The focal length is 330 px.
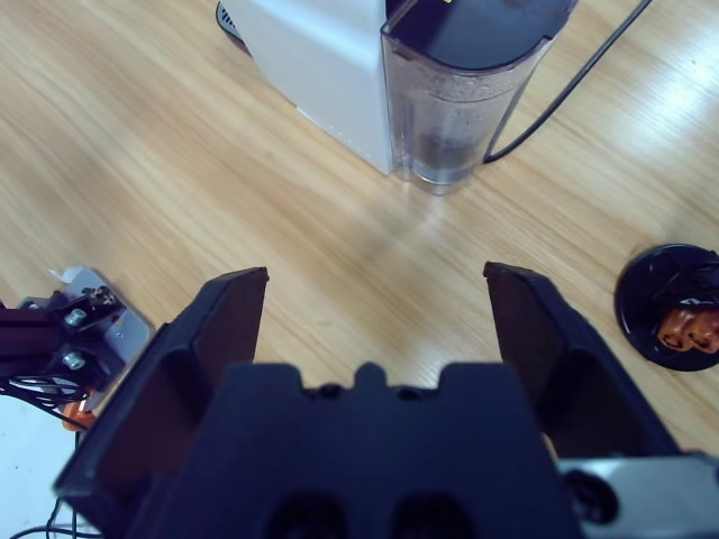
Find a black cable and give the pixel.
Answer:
(584, 67)

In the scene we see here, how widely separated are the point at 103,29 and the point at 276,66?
11.45 inches

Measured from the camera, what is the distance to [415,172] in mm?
307

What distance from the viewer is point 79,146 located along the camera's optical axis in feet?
1.241

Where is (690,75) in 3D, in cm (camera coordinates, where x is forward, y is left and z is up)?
(31.3, -31.7, 20.8)

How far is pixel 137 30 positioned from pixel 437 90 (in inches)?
16.81

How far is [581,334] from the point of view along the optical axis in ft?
0.251

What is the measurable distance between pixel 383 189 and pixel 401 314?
0.127 metres

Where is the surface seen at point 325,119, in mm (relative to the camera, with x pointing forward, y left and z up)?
(321, 42, 160)

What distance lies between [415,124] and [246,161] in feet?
0.677

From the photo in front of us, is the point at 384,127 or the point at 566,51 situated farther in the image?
the point at 566,51

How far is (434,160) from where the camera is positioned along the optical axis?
267mm

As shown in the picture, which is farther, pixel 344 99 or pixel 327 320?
pixel 327 320

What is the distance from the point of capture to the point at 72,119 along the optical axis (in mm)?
384

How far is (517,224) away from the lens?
31.7 cm

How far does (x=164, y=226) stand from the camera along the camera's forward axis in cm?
35.5

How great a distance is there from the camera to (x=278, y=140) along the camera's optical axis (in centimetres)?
35.2

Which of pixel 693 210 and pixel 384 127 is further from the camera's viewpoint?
pixel 693 210
